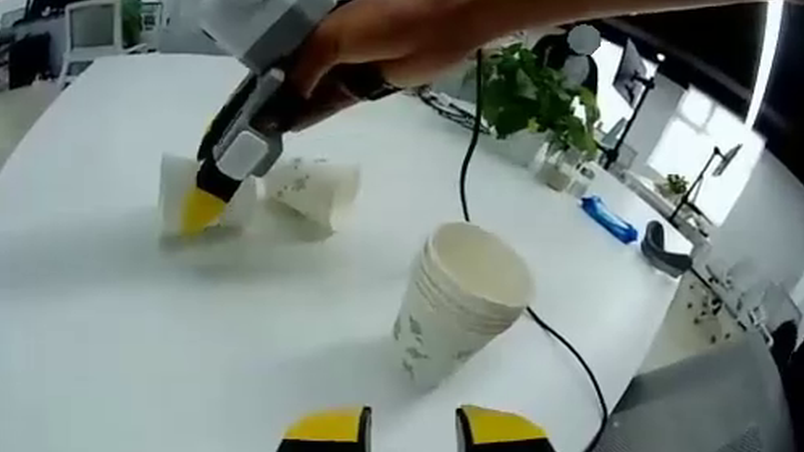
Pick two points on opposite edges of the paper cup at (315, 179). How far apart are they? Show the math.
Real span ≈ 5.5 cm
Endpoints: (298, 212), (325, 162)
Span in the image = √((325 - 298)² + (212 - 162)²) = 57 px
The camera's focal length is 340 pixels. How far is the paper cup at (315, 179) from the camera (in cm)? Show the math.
Depth = focal length · real span / span in the image = 340 · 5.5 / 57 = 32.8 cm
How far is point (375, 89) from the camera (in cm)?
21.0
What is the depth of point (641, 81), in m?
1.729
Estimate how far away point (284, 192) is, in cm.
32.1
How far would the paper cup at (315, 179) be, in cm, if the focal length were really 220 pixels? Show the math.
Depth = focal length · real span / span in the image = 220 · 5.5 / 57 = 21.2 cm
